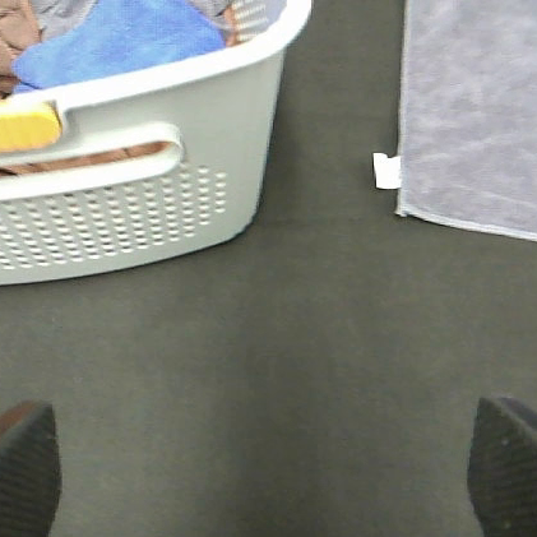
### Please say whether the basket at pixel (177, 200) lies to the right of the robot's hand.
No

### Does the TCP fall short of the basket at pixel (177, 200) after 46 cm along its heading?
No

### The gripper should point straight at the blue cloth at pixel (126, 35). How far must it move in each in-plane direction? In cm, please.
Left: 8.8 cm, up: 7.4 cm

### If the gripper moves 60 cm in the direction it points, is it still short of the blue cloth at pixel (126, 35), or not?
No

